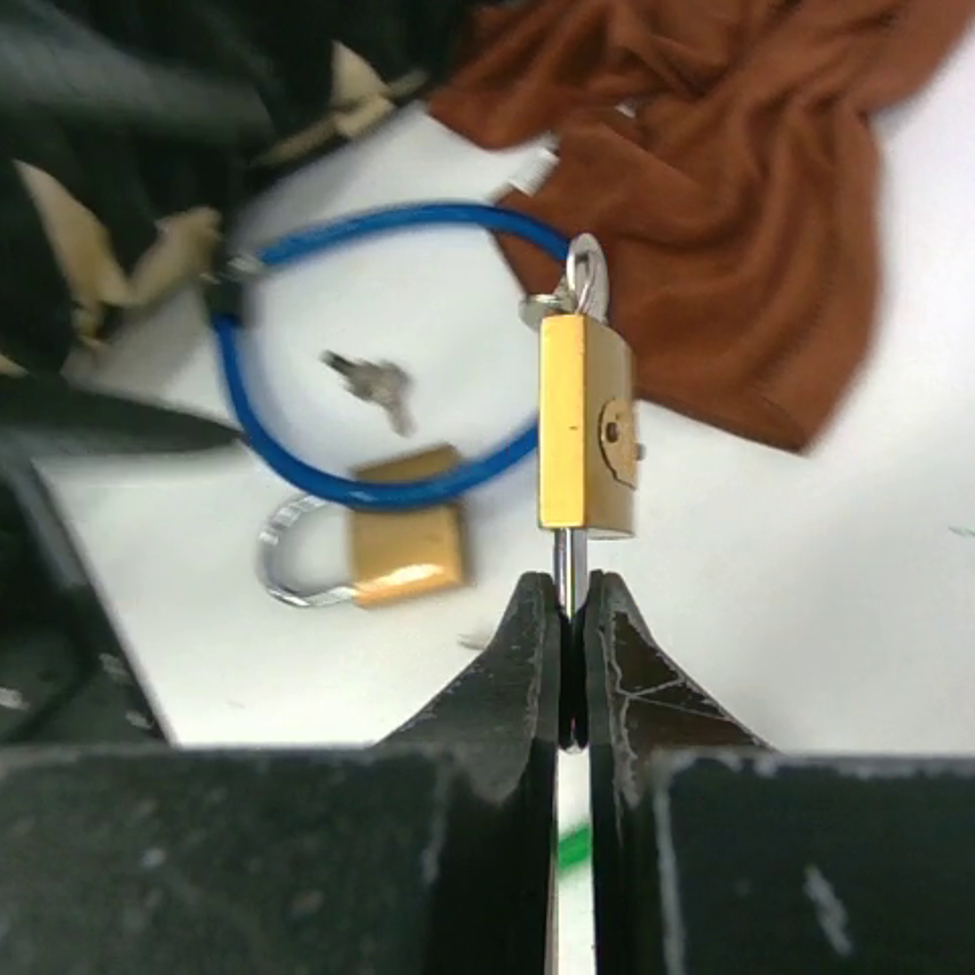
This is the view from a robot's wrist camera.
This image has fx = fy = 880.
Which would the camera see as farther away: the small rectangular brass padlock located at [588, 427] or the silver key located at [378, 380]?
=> silver key
